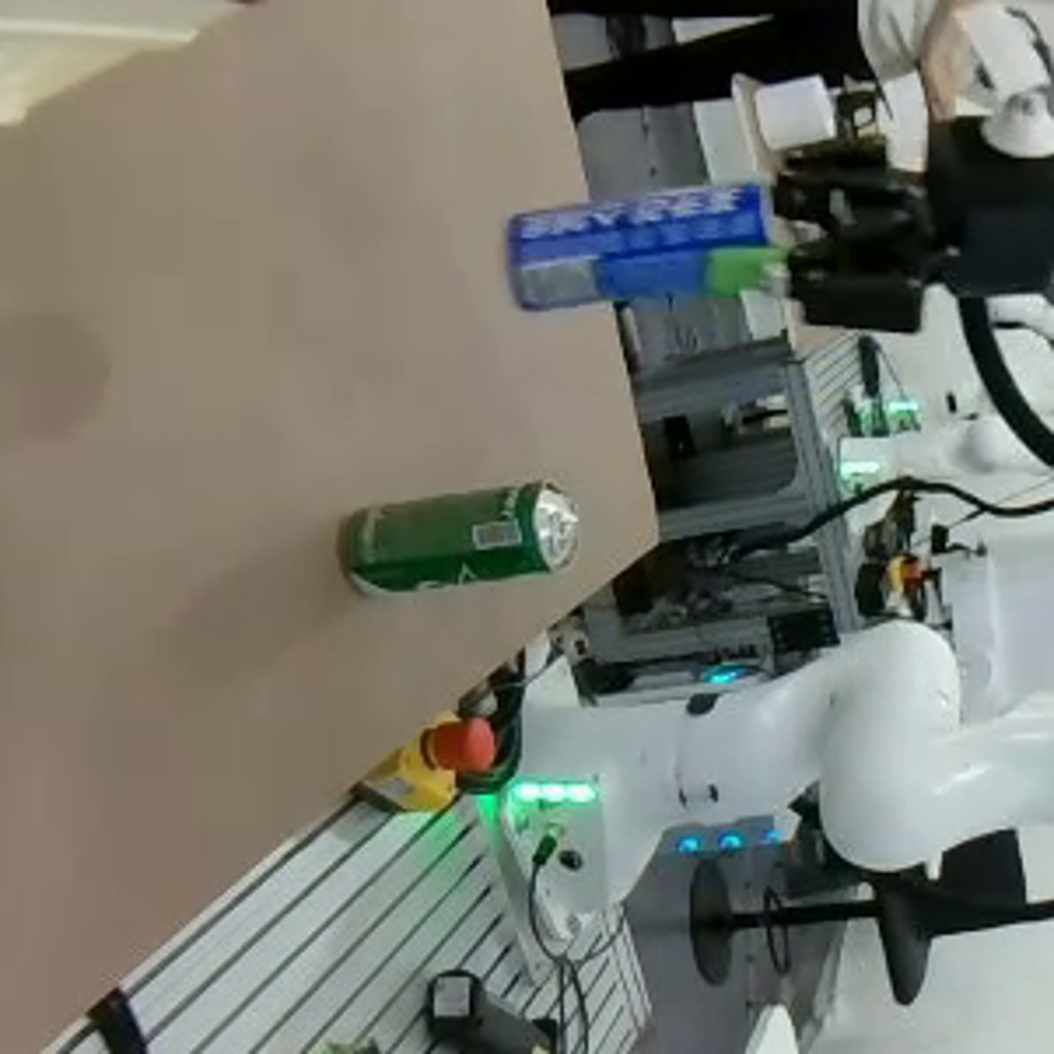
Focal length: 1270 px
Quick check: is the green can near 505,530 more than 87 mm wide? (yes/no)
No.
Vertically in the frame, which direction is the blue can near 607,250 from the green can near 505,530: down or up?
up
